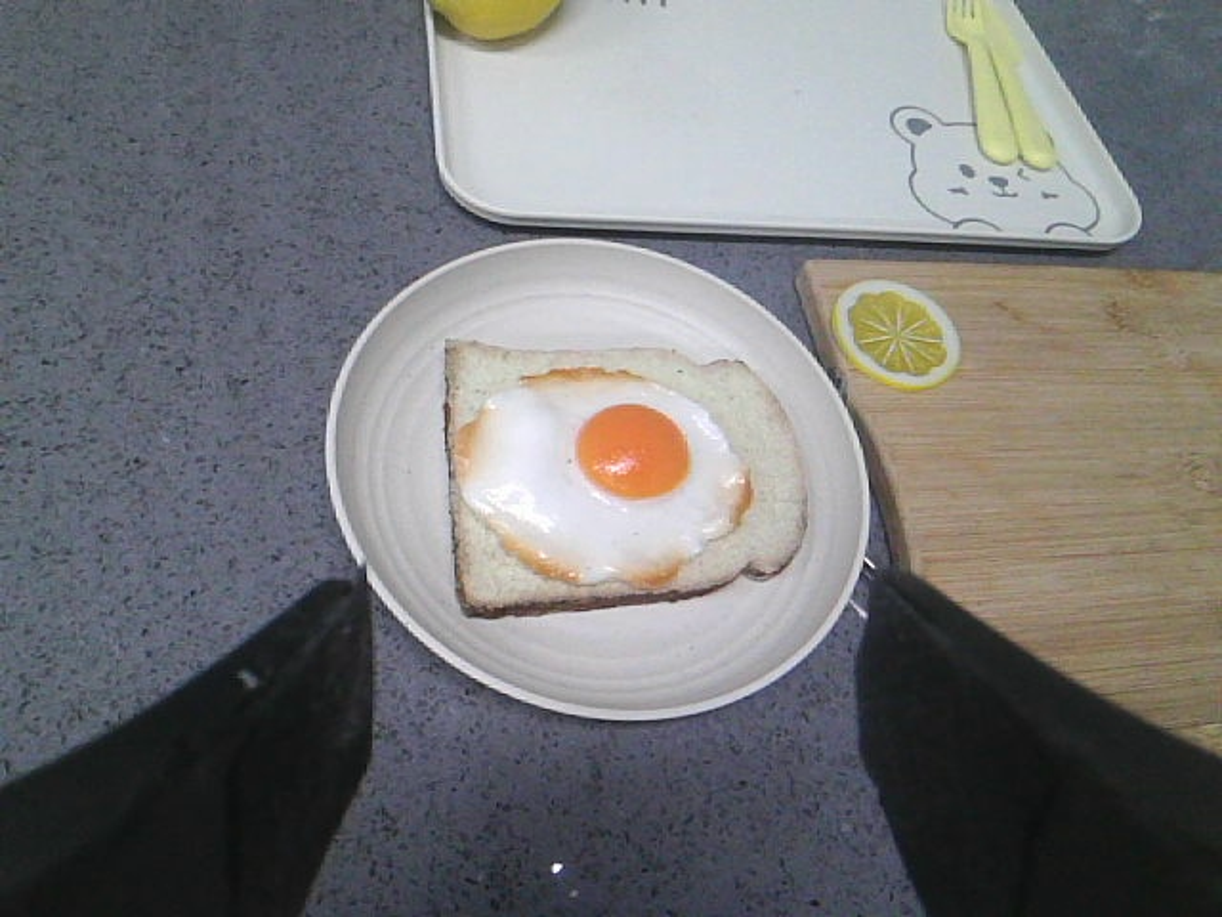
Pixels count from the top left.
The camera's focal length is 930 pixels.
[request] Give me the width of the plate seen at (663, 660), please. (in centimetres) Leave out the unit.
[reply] 19.5
